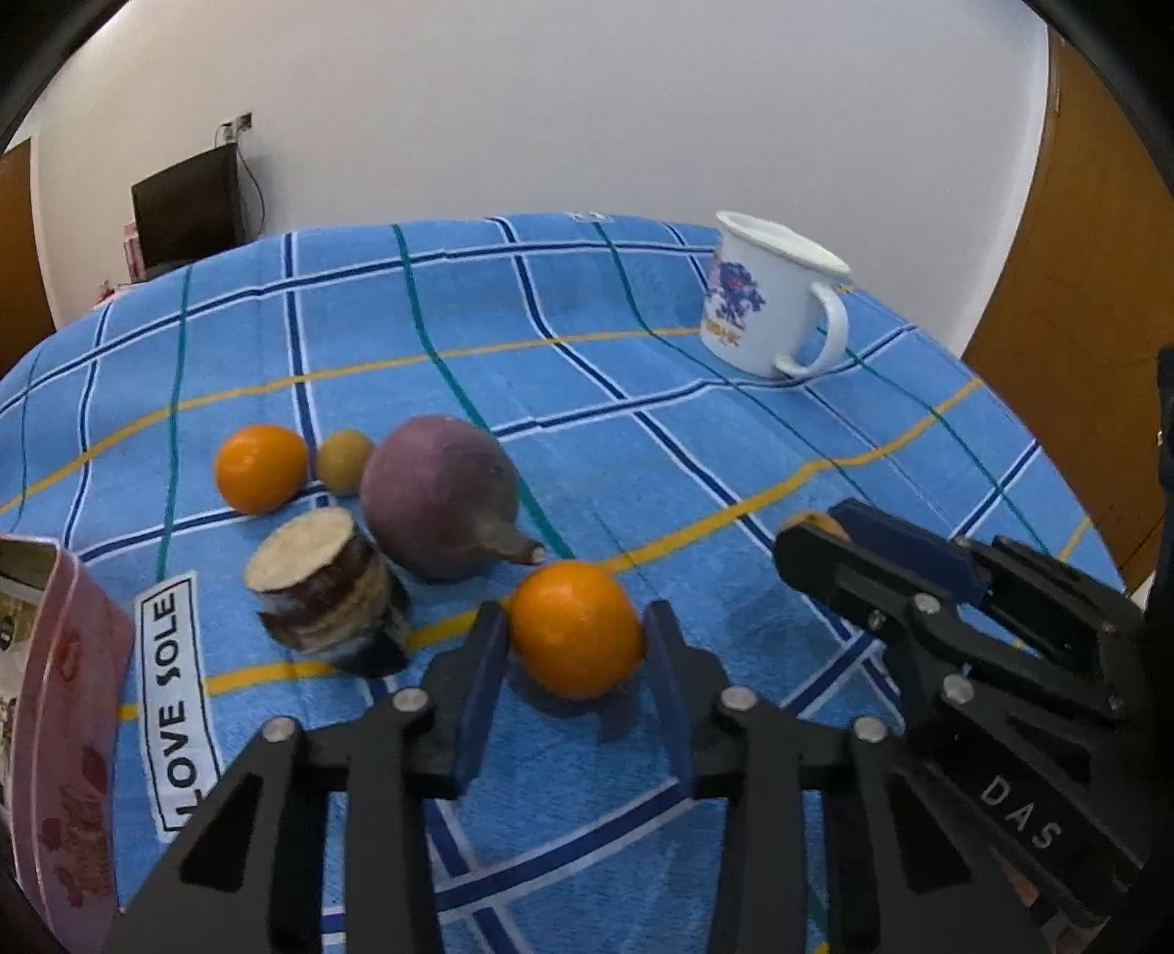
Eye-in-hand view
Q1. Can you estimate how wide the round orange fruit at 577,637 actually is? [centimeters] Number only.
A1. 3.3

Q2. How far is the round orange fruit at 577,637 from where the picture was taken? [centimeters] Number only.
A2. 10.9

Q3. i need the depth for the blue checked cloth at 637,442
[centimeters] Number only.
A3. 20.7

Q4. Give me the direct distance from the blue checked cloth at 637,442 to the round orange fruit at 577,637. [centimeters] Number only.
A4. 11.9

